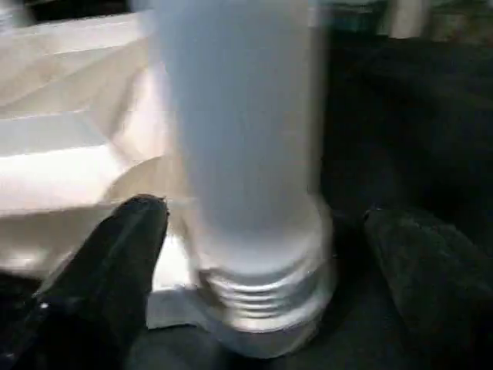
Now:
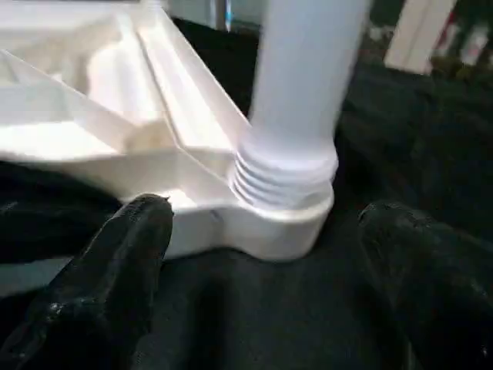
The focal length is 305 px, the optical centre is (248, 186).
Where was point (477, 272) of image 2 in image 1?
on the gripper
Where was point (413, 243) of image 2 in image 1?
on the gripper
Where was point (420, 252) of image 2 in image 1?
on the gripper
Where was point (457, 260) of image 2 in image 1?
on the gripper
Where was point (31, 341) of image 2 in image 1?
on the gripper
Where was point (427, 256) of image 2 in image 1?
on the gripper
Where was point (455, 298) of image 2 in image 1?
on the gripper
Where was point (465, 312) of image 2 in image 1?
on the gripper
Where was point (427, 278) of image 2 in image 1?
on the gripper
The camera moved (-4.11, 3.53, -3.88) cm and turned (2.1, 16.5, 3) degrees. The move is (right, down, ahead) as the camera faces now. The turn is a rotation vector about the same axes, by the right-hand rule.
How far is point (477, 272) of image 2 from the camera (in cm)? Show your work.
In image 1: it moves with the camera, so can't triangulate
Estimated depth ≈ 6.3 cm
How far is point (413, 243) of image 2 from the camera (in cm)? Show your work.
In image 1: it moves with the camera, so can't triangulate
Estimated depth ≈ 7.5 cm
